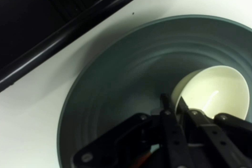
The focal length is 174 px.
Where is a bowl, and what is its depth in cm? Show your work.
Position in the image: (220, 89)
Edges: (173, 90), (249, 93)
Apparent size = sqrt((249 - 173)**2 + (93 - 90)**2) = 76 px
Physical size ~ 7.1 cm
Depth = focal length * physical size / apparent size = 174 * 7.1 / 76 = 16.3 cm
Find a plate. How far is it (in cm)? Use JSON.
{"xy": [118, 75], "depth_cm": 17.3}
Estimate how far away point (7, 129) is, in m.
0.192
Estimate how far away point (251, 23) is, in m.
0.191
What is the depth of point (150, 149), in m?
0.127
